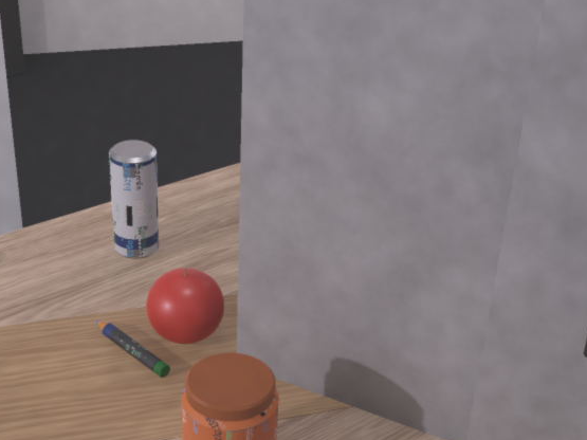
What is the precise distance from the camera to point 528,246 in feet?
2.71

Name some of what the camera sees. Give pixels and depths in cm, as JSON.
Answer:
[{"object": "marker", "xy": [134, 349], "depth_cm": 104.6}, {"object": "jar", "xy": [230, 421], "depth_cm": 84.9}, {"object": "can", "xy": [134, 198], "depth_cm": 117.0}]

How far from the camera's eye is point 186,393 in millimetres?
867

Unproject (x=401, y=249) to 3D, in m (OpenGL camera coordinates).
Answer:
(0.094, -0.025, -0.895)

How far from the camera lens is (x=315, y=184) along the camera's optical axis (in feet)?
2.97

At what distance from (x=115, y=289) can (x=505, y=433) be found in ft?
1.55

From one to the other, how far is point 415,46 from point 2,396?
523 millimetres

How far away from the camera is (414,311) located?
91.8cm

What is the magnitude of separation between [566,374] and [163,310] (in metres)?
0.40

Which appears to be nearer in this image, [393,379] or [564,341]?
[564,341]

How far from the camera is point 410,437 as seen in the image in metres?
0.97

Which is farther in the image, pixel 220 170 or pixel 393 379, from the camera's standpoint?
pixel 220 170

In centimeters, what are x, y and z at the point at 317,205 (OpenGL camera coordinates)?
(2.2, 1.3, -91.6)

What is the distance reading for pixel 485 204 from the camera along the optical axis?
2.744ft

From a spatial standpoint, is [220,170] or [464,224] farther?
[220,170]

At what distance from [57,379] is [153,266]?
0.22m

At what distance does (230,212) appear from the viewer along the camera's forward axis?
1320 mm

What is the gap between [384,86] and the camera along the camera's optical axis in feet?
2.73
